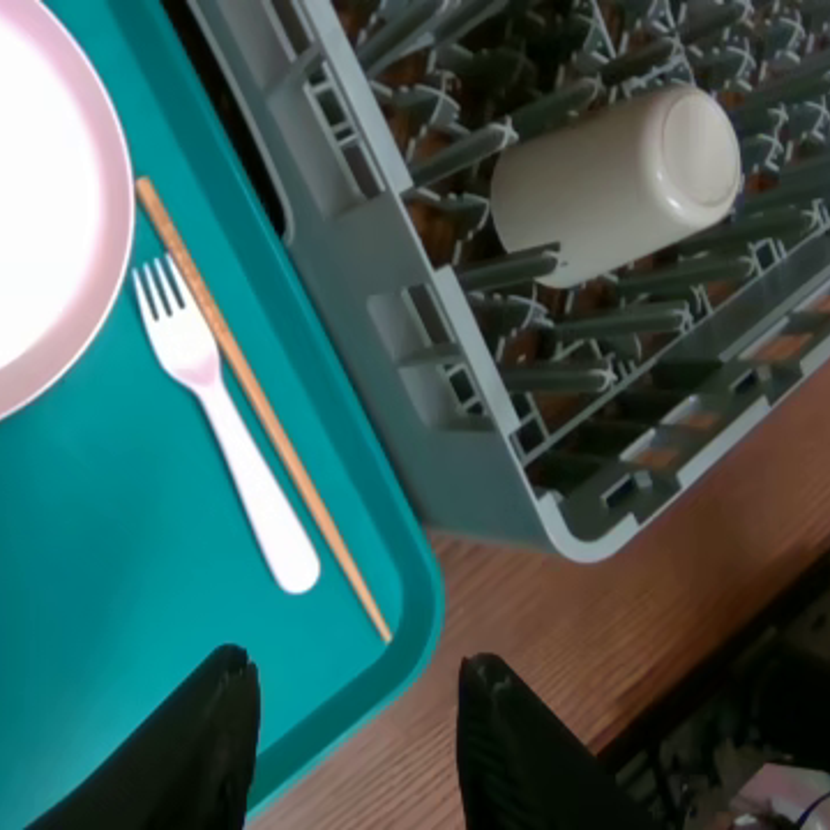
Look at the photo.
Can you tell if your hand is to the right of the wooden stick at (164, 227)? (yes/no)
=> Yes
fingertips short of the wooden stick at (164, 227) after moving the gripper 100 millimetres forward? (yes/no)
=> Yes
